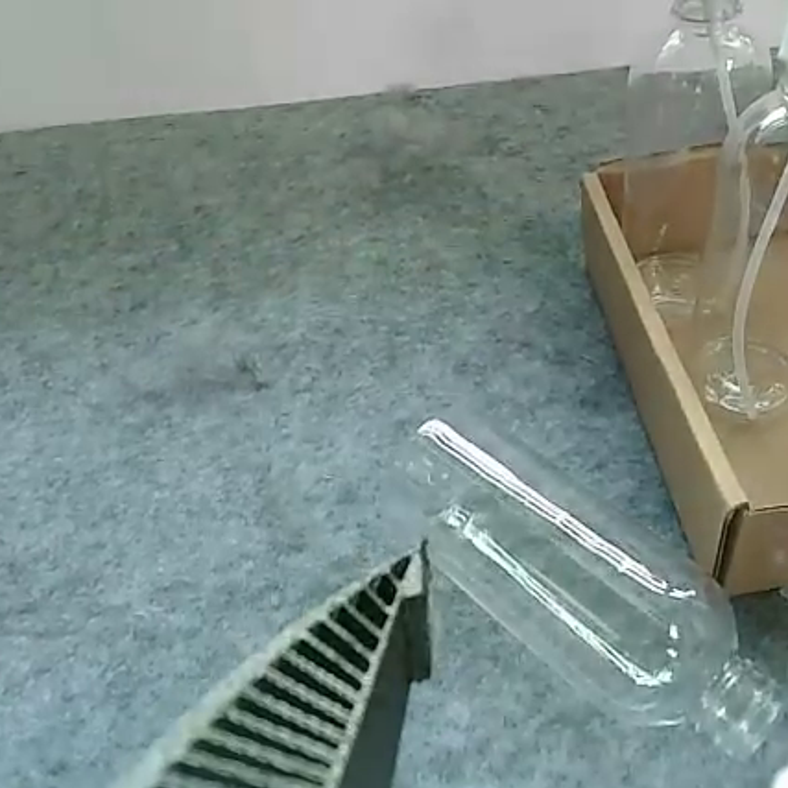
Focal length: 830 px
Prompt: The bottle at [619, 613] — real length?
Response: 4.8 inches.

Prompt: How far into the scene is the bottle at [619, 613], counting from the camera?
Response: 8.9 inches.

